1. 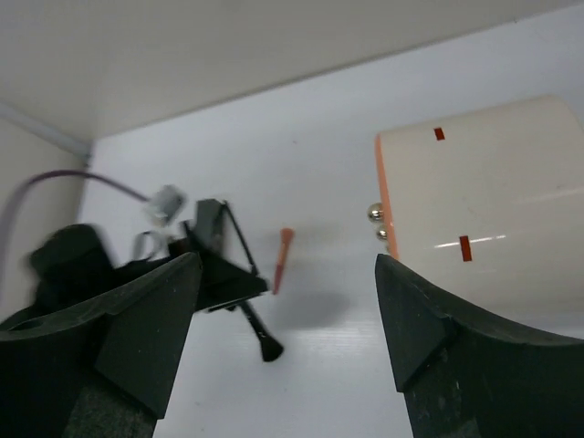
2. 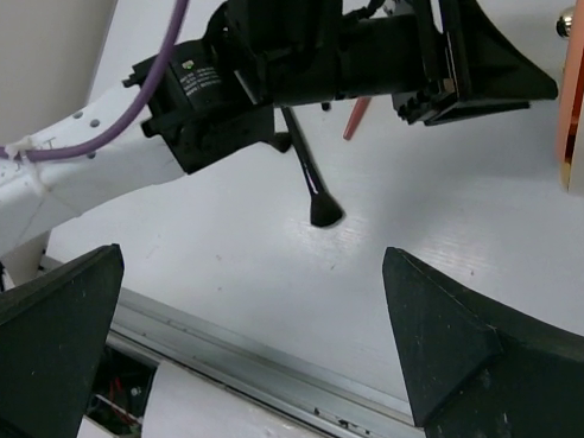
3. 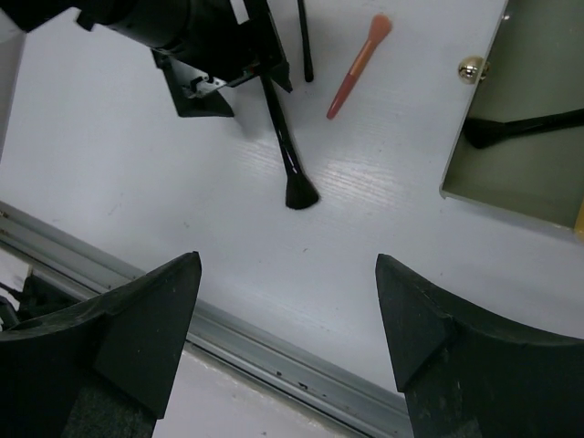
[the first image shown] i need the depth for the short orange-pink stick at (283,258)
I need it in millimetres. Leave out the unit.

625

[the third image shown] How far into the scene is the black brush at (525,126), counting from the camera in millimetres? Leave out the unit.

314

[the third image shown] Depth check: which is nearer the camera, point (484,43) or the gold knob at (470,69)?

gold knob at (470,69)

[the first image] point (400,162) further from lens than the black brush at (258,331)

no

